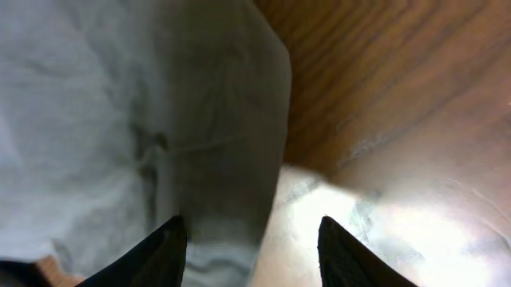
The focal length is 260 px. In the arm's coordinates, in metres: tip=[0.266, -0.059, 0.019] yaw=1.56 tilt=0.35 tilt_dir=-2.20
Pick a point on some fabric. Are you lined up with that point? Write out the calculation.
Fabric: pixel (146, 82)
Going straight down, the gripper lands at: (272, 201)
Error right in the image ≈ -0.063 m
Error up in the image ≈ 0.055 m
Image right, in the arm's axes = (cos(yaw), sin(yaw)) = (cos(1.56), sin(1.56)) = (0.011, 1.000)
Image up, in the arm's axes = (-sin(yaw), cos(yaw)) = (-1.000, 0.011)
Move = error right × image right + error up × image up = -0.063 × (0.011, 1.000) + 0.055 × (-1.000, 0.011) = (-0.056, -0.062) m
Target = tip + move = (0.266, -0.059) + (-0.056, -0.062) = (0.210, -0.121) m
Length of the move = √((-0.056)² + (-0.062)²) = 0.084 m
Lined up (within 0.02 m)? 0.084 ≥ 0.02, so no
